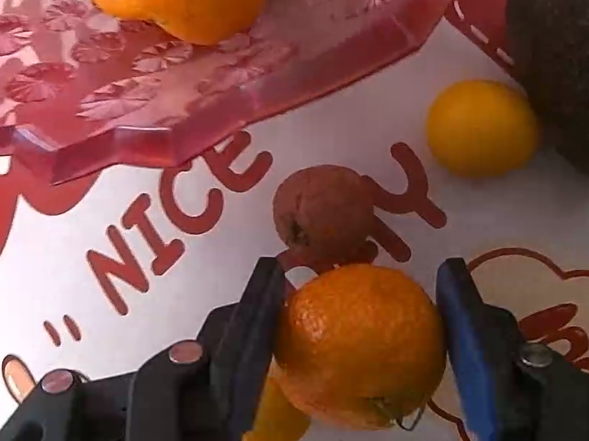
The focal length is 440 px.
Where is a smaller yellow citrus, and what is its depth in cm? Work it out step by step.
Pixel: (482, 128)
Edge pixels: (483, 80), (483, 177)
Apparent span = 177 - 80 = 97 px
True span ≈ 3.0 cm
Distance from the camera = focal length × true span / apparent span = 440 × 3.0 / 97 = 13.6 cm
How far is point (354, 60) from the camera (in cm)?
8.9
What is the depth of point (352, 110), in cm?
16.0
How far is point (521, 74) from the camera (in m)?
0.128
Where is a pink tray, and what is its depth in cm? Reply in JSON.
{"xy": [42, 79], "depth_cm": 13.0}
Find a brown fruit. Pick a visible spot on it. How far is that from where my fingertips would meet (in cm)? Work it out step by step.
Where the fingertips would meet: at (352, 274), depth ≈ 13.1 cm
Brown fruit: at (322, 209), depth ≈ 12.8 cm
Ahead = object depth - fingertip depth = 12.8 - 13.1 = -0.3 cm
Right of the fingertips ≈ -0.9 cm
Down from the fingertips ≈ -2.0 cm
Distance = √(ahead² + right² + down²) = √((-0.3)² + (-0.9)² + (-2.0)²) = 2.2 cm
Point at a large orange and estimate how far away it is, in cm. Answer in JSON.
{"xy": [358, 355], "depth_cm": 9.2}
